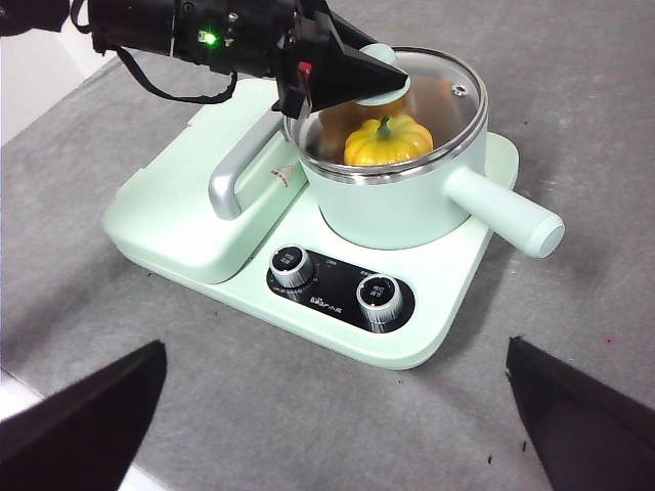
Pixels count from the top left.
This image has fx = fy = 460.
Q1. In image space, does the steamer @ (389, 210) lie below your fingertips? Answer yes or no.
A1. no

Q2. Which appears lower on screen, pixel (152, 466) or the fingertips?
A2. pixel (152, 466)

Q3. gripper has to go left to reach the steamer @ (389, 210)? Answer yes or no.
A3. no

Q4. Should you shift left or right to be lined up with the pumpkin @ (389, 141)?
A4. right

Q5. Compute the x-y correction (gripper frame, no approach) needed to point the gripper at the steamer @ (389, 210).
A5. 40 mm to the right and 30 mm down

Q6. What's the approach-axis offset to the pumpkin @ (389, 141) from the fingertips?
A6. 299 mm

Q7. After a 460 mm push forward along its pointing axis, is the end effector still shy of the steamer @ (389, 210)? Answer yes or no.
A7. no

